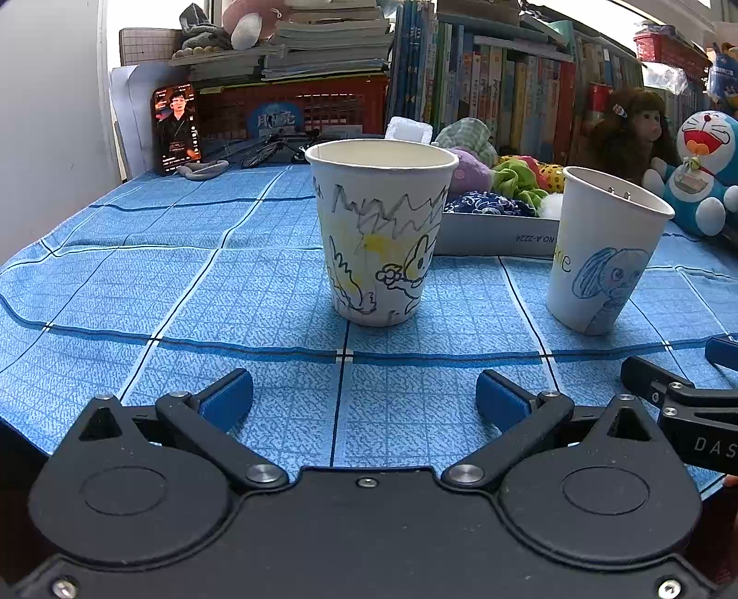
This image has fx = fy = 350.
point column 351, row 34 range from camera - 445 mm
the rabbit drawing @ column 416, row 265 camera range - 174 mm
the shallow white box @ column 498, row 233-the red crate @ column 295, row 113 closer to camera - the shallow white box
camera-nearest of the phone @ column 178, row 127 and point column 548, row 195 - point column 548, row 195
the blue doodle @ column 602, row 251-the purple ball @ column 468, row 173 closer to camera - the blue doodle
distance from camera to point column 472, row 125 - 352 mm
